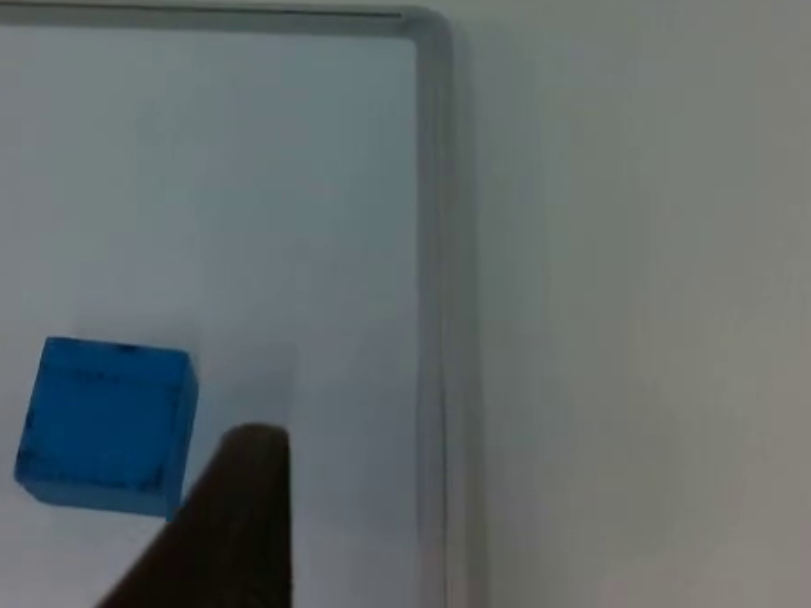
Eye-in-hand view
Judging by the image, how wide do you think the blue cube seen at [109, 419] is?
Answer: It measures about 5.7 cm.
How far away does the blue cube seen at [109, 419] sit from the point where this was shot?
Answer: It's 37.1 cm away.
